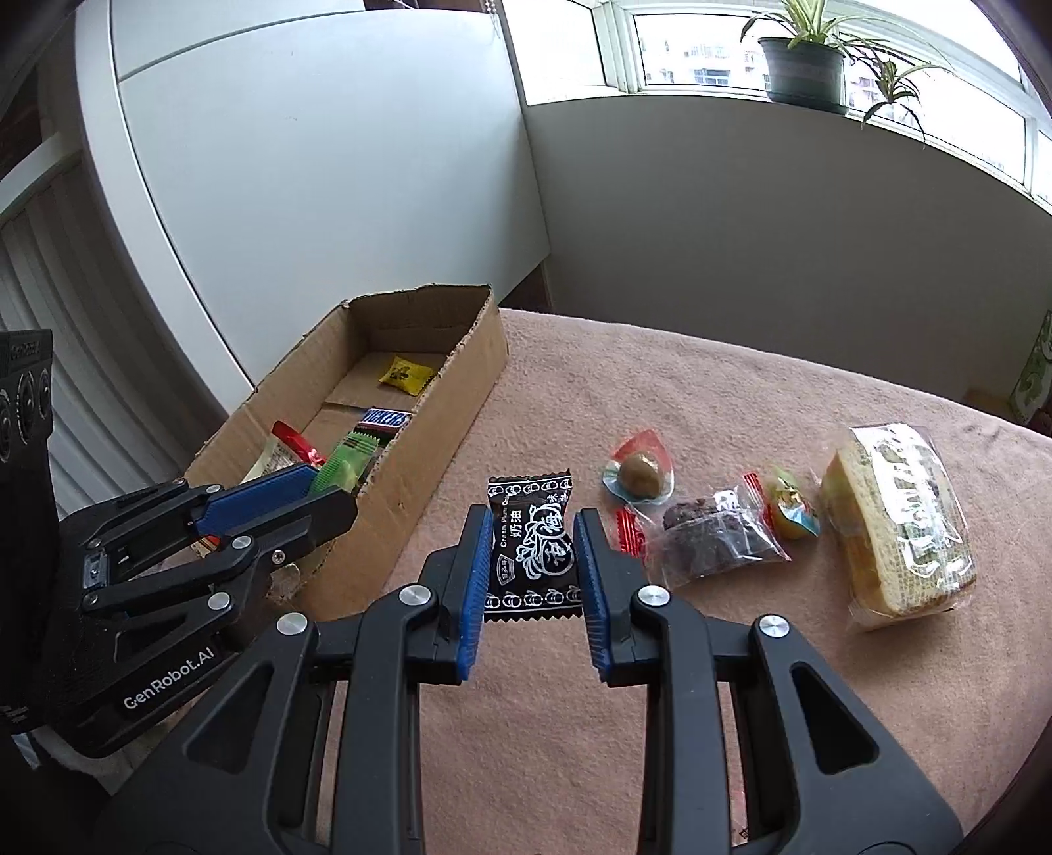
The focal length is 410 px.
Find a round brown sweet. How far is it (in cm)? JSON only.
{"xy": [641, 473], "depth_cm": 21.0}
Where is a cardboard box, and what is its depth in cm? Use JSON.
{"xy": [447, 327], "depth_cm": 33.4}
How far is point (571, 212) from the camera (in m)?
0.703
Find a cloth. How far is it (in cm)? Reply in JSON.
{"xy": [531, 752], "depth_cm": 12.9}
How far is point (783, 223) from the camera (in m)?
0.516
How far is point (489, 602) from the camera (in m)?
0.106
